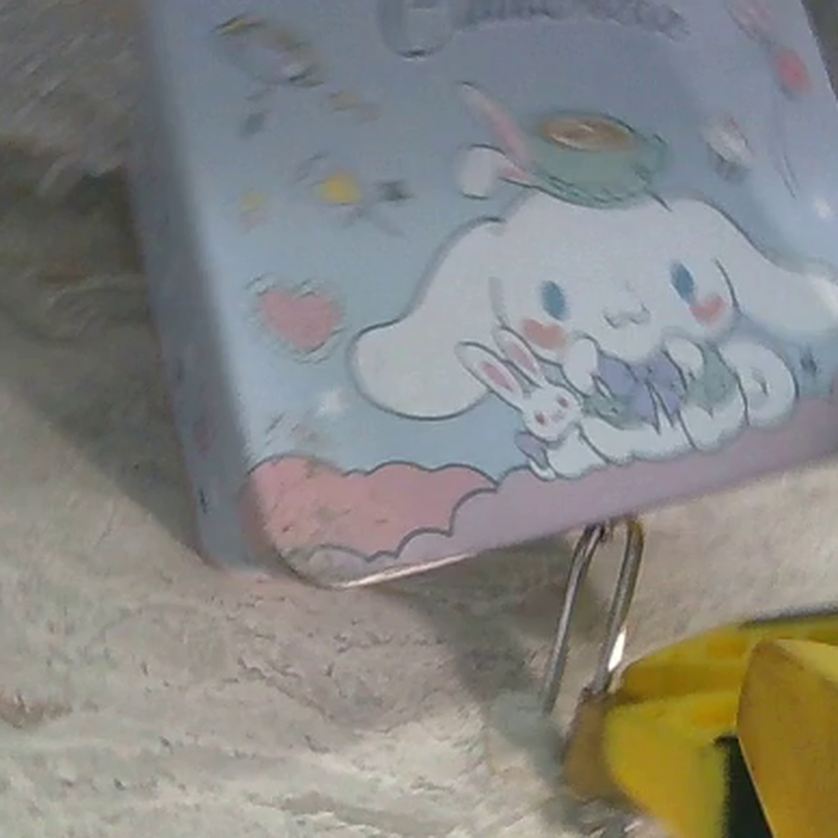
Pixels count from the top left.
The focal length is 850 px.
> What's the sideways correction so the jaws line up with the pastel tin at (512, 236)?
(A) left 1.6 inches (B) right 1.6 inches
B
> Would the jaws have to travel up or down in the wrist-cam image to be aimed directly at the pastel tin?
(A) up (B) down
A
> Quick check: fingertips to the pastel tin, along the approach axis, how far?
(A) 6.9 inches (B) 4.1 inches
B
